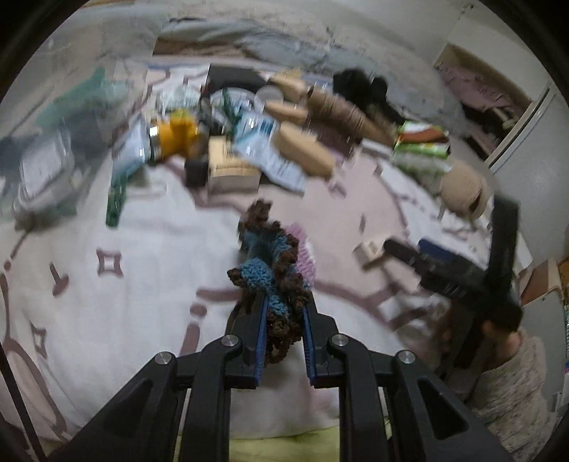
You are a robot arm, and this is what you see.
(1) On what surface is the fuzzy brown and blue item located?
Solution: On the patterned bed cover
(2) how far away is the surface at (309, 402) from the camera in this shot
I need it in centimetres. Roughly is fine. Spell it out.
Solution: twelve centimetres
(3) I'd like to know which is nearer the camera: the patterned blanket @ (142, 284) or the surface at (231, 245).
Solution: the patterned blanket @ (142, 284)
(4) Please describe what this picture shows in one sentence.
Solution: A black gripper is positioned over a bed with a patterned cover, near a fuzzy brown, blue and pink item, with a pile of assorted objects farther back and another black gripper held by a hand on the right.
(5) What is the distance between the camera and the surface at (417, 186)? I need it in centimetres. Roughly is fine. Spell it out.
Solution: thirty-five centimetres
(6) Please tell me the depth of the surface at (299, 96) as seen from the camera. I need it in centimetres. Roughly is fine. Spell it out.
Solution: thirty-one centimetres
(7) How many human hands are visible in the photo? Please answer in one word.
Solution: One
